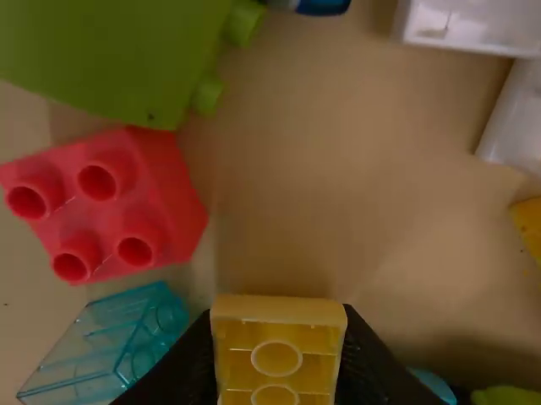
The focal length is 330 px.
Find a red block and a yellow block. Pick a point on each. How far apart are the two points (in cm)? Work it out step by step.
Red block: pixel (114, 202), depth ≈ 6.9 cm
Yellow block: pixel (277, 358), depth ≈ 8.5 cm
Gap across the image ≈ 5.3 cm
Depth gap = 8.5 − 6.9 = 1.6 cm
Total distance = √(gap across the image² + depth gap²) = √(5.3² + 1.6²) = 5.5 cm
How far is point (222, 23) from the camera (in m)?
0.060
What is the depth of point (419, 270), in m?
0.097
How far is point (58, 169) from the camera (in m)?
0.068
